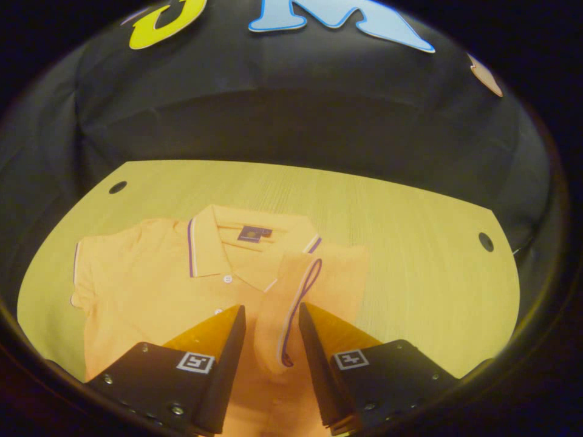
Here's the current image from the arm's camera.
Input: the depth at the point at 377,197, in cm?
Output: The point at 377,197 sits about 35.2 cm away.
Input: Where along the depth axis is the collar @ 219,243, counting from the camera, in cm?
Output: About 23.6 cm from the camera.
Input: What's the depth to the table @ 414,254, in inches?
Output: Roughly 9.6 in from the viewpoint.
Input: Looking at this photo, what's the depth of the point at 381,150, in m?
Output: Somewhere near 0.355 m.
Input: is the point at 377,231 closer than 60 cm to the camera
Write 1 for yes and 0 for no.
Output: 1
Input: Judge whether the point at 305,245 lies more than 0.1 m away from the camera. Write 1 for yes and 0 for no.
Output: 1
